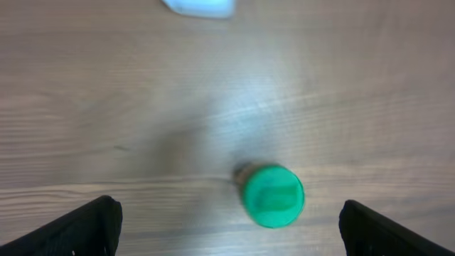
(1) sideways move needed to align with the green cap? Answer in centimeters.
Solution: 4.9cm right
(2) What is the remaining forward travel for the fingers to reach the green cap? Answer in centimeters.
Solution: about 12.0cm
